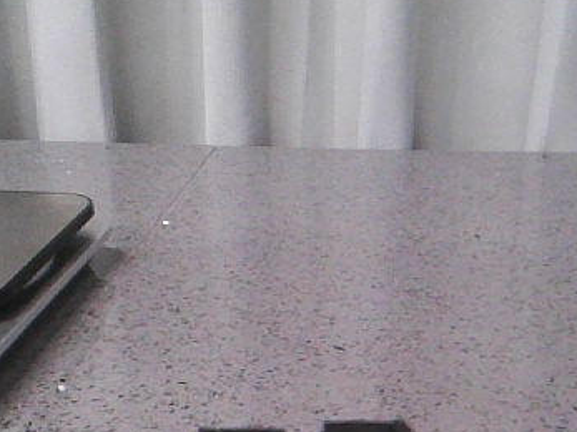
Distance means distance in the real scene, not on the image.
The estimated distance from the spot at (275,392) to the spot at (458,236) is twenty-two centimetres.
The spot at (406,171) lies at roughly sixty-five centimetres from the camera.
Of the spot at (458,236) and the spot at (93,191), the camera is farther from the spot at (93,191).
